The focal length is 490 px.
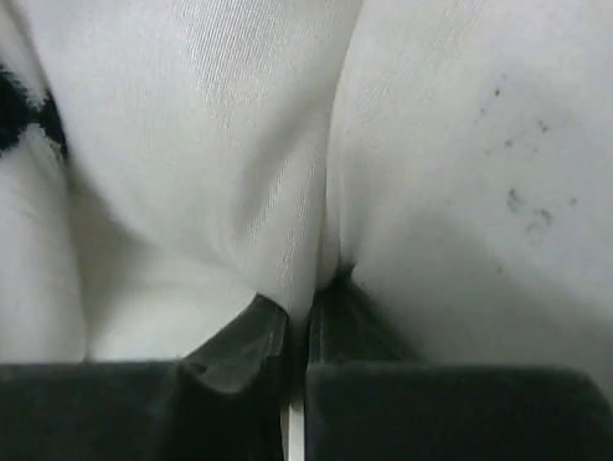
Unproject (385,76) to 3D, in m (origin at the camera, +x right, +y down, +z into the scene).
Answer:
(0.015, -0.030, 0.092)

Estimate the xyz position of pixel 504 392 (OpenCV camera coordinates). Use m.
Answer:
(0.013, 0.011, 0.032)

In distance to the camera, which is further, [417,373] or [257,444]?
[257,444]

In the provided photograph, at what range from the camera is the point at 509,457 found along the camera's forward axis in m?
0.030

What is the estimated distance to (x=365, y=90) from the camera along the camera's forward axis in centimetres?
9.3

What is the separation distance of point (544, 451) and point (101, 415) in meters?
0.028

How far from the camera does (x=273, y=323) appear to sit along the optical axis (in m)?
0.097

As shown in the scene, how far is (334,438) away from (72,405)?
0.017 m

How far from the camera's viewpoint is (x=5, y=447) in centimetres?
3.2

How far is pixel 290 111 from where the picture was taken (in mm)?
99

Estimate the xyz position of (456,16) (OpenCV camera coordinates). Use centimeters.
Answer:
(2.7, -3.8, 8.4)

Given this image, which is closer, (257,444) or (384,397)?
(384,397)

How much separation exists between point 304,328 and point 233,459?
49mm

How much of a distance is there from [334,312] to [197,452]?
0.197ft

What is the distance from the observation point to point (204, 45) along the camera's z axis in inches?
3.88

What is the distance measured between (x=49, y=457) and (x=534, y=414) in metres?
0.031

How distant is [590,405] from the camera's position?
0.032 meters

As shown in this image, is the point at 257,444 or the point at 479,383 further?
the point at 257,444

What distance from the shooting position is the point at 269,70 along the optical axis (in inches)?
3.82

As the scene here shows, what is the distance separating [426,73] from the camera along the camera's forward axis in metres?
0.089

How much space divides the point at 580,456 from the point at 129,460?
2.8 centimetres
